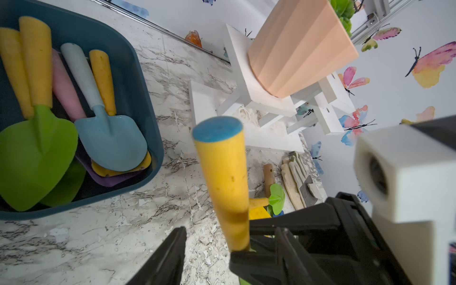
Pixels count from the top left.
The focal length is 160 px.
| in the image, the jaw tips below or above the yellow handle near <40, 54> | Below |
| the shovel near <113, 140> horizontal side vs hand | Left |
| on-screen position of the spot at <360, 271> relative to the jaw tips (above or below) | Below |
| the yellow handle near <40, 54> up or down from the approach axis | Up |
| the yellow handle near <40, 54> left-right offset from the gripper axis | Left by 23.0 cm |
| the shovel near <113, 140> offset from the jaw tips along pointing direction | 14.1 cm |
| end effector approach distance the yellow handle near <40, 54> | 15.8 cm |
